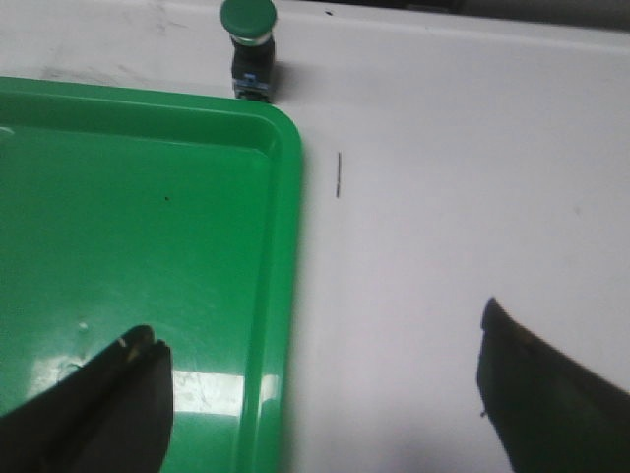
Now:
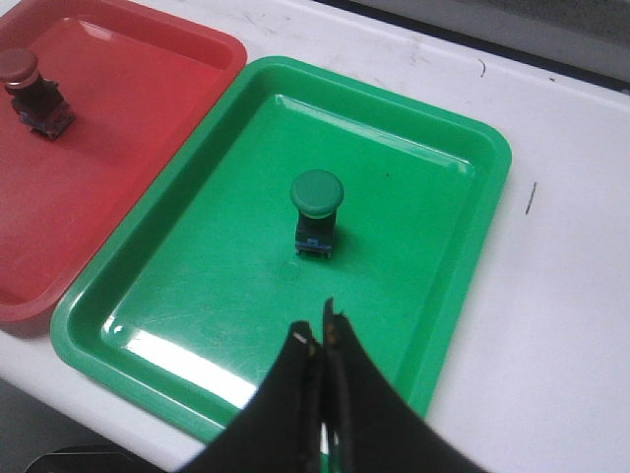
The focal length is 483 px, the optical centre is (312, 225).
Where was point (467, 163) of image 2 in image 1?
[258, 153]
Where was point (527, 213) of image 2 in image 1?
[338, 196]
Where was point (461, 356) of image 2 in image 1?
[305, 398]
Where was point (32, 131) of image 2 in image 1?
out of view
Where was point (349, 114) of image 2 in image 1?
[97, 130]
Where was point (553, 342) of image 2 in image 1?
[396, 339]
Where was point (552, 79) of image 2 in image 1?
[329, 12]
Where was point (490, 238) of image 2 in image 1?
[306, 240]
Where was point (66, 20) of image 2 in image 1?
out of view
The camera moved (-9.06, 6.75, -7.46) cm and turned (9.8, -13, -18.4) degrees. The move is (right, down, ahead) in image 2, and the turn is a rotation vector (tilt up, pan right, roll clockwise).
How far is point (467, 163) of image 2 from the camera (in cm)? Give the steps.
Same point in image 1: (258, 153)
Lens distortion: small
Corrected for the turn = (258, 153) rotated by (-9.8, 13, 18.4) degrees = (379, 239)
Disparity in x = 379 - 467 = -88 px
Pixels from centre = 379 - 312 = 67 px
Depth = (focal length * move right - pixels from centre * move ahead) / disparity = (483 * (-9.06) - 67 * (-7.46)) / (-88) = (-4375.98 - (-499.82)) / (-88) = -3876.16 / (-88) = 44.0 cm
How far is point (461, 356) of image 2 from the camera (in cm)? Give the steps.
Same point in image 1: (305, 398)
Lens distortion: small
Corrected for the turn = (305, 398) rotated by (-9.8, 13, 18.4) degrees = (344, 505)
Disparity in y = 505 - 356 = 149 px
Pixels from centre = 505 - 225 = 280 px
Depth = (focal length * move down - pixels from centre * move ahead) / disparity = (483 * 6.75 - 280 * (-7.46)) / 149 = (3260.25 - (-2088.8)) / 149 = 5349.05 / 149 = 35.9 cm
